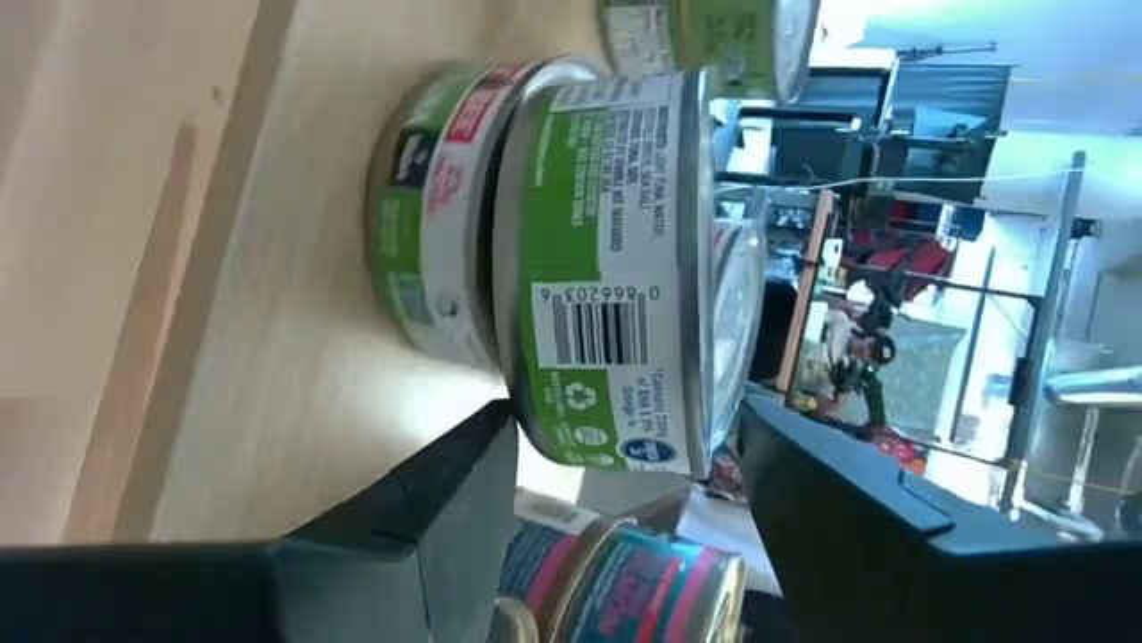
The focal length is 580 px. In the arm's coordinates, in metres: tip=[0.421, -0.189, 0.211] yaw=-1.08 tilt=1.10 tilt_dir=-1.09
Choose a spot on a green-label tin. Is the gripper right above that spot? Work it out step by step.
Green-label tin: at (616, 268)
Where the gripper would land: (625, 417)
Gap right in the picture ≈ 0.003 m
Gap up in the picture ≈ 0.028 m
Picture right, in the arm's axes = (cos(yaw), sin(yaw)) = (cos(-1.08), sin(-1.08)) = (0.471, -0.882)
Picture up, in the arm's axes = (-sin(yaw), cos(yaw)) = (0.882, 0.471)
Move = gap right × picture right + gap up × picture up = 0.003 × (0.471, -0.882) + 0.028 × (0.882, 0.471) = (0.026, 0.011) m
Goal = tip + move = (0.421, -0.189) + (0.026, 0.011) = (0.447, -0.178) m
Distance to move = √(0.026² + 0.011²) = 0.028 m
Lined up (within 0.02 m)? 0.028 ≥ 0.02, so no
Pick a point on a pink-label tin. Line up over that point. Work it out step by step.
Pink-label tin: at (625, 581)
Where the gripper would land: (625, 417)
Gap right in the picture ≈ 0.037 m
Gap up in the picture ≈ -0.080 m
Picture right, in the arm's axes = (cos(yaw), sin(yaw)) = (cos(-1.08), sin(-1.08)) = (0.471, -0.882)
Picture up, in the arm's axes = (-sin(yaw), cos(yaw)) = (0.882, 0.471)
Move = gap right × picture right + gap up × picture up = 0.037 × (0.471, -0.882) + (-0.080) × (0.882, 0.471) = (-0.053, -0.070) m
Goal = tip + move = (0.421, -0.189) + (-0.053, -0.070) = (0.368, -0.259) m
Distance to move = √((-0.053)² + (-0.070)²) = 0.088 m
Lined up before the move (within 0.02 m)? 0.088 ≥ 0.02, so no
